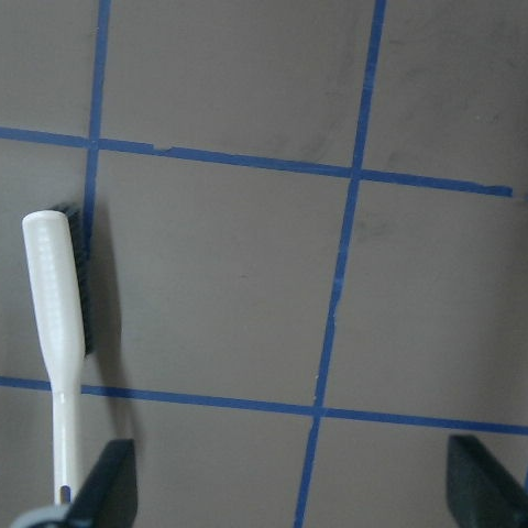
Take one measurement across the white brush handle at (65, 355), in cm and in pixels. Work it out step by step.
Physical span ≈ 3.3 cm
Endpoints: (43, 358), (83, 353)
Span in pixels = √((83 - 43)² + (358 - 353)²) = 40 px
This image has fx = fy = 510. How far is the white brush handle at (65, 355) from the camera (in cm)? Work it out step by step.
Distance from the camera = focal length · physical span / span in pixels = 510 · 3.3 / 40 = 42.1 cm
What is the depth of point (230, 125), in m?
0.465
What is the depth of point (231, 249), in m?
0.484
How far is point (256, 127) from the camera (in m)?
0.466
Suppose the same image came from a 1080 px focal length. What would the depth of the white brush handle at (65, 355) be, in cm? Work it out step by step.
Distance from the camera = focal length · physical span / span in pixels = 1080 · 3.3 / 40 = 89.1 cm
